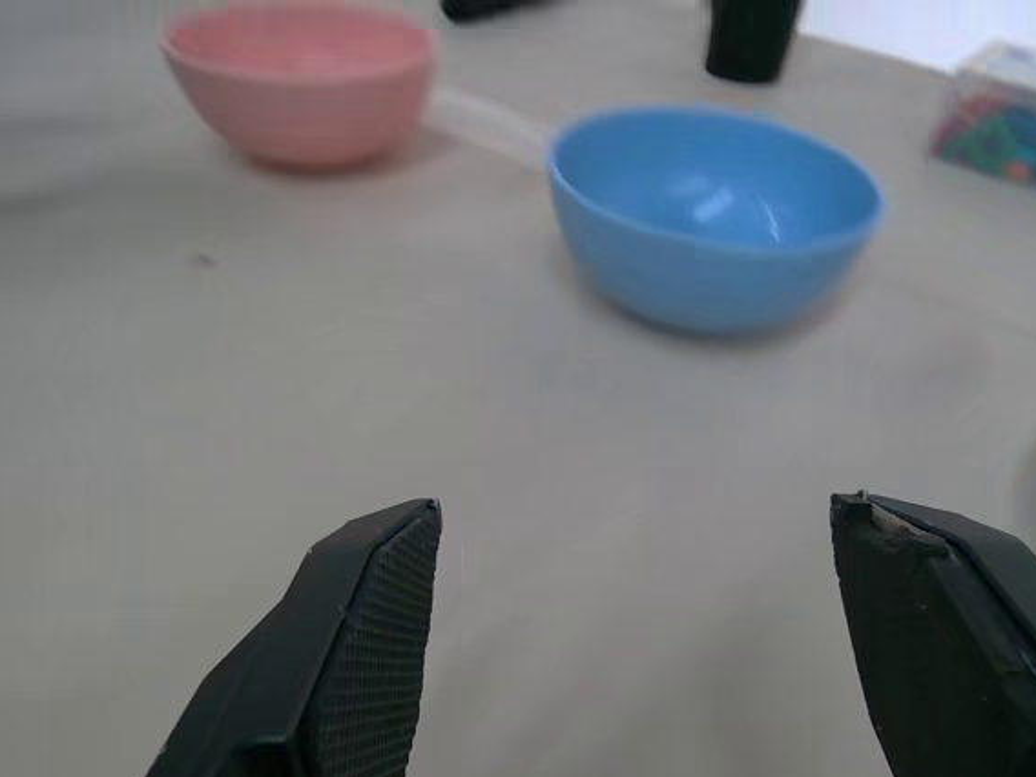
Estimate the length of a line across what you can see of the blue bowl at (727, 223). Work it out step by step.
Physical size: about 11.2 cm
Edge pixels: (552, 195), (863, 246)
Apparent size = sqrt((863 - 552)^2 + (246 - 195)^2) = 315 px
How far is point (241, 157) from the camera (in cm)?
37.6
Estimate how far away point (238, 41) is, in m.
0.383
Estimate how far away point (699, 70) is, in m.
0.571
